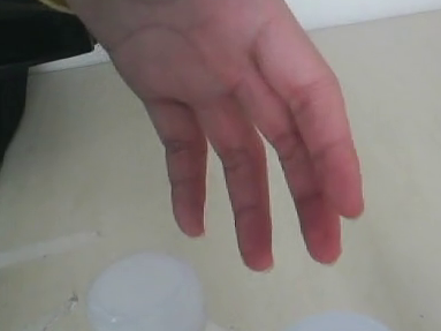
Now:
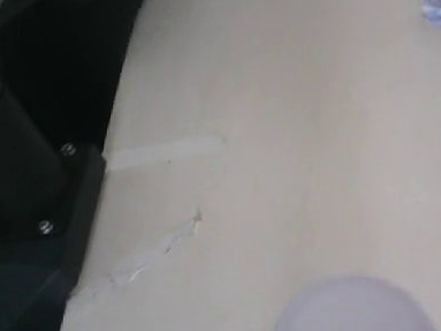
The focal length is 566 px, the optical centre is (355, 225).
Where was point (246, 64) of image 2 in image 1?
[118, 172]
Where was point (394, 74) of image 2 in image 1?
hidden
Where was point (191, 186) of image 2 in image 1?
[67, 274]
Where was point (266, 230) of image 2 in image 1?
hidden
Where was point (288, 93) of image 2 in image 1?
[158, 191]
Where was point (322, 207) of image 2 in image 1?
[195, 273]
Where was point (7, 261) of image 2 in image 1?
out of view
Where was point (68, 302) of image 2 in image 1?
out of view
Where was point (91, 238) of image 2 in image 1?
out of view
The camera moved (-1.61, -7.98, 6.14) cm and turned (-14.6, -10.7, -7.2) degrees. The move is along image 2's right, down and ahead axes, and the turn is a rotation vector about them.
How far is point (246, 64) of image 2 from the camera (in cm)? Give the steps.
Same point in image 1: (118, 172)
Lens distortion: small
With the camera's turn undone = (118, 172) rotated by (14.6, 10.7, 7.2) degrees = (241, 4)
Disparity in y = 4 - 64 = -60 px
Pixels from centre = 4 - 225 = -221 px
Depth = (focal length × move down - pixels from centre × move ahead) / disparity = (566 × (-7.98) - (-221) × 6.14) / (-60) = (-4516.68 - (-1356.94)) / (-60) = -3159.74 / (-60) = 52.7 cm
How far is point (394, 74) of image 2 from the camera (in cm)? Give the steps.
Same point in image 1: hidden, so can't triangulate
Depth ≈ 50.5 cm
